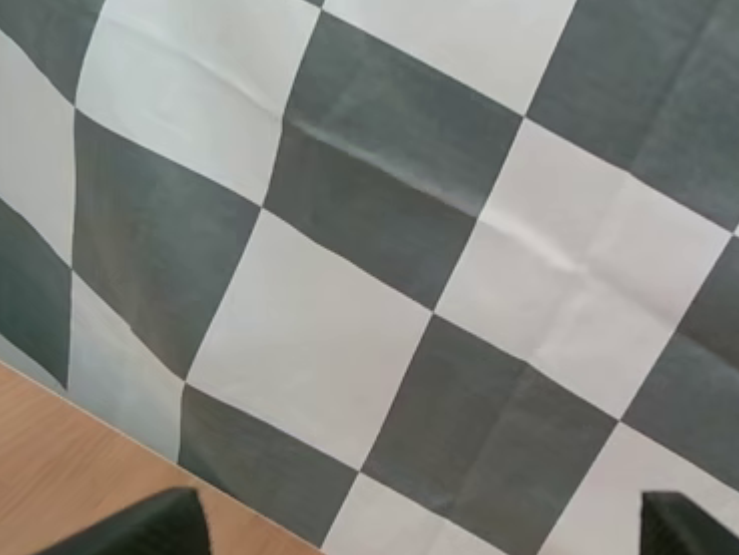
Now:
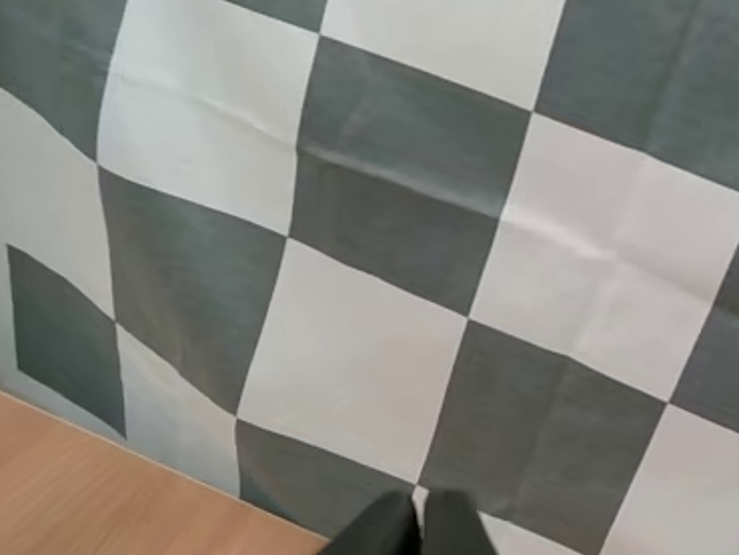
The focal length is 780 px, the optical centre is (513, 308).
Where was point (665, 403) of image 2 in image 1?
[617, 421]
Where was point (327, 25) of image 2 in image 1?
[330, 1]
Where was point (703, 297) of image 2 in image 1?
[667, 322]
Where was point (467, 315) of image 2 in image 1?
[432, 310]
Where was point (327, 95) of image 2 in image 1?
[321, 71]
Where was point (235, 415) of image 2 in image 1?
[184, 380]
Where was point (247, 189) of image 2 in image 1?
[226, 153]
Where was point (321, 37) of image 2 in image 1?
[322, 12]
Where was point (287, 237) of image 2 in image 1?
[261, 207]
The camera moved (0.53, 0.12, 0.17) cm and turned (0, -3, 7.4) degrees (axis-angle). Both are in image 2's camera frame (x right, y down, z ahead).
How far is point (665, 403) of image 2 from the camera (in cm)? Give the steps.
In image 1: (617, 421)
Lens distortion: small
Corrected for the turn = (617, 421) rotated by (0, 3, -7.4) degrees = (673, 405)
Disparity in x = 673 - 665 = 8 px, too small to triangulate
Depth by eye ~ 53.9 cm
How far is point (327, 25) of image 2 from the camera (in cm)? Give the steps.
In image 1: (330, 1)
Lens distortion: small
Corrected for the turn = (330, 1) rotated by (0, 3, -7.4) degrees = (335, 28)
Disparity in x = 335 - 327 = 8 px, too small to triangulate
Depth by eye ~ 51.6 cm
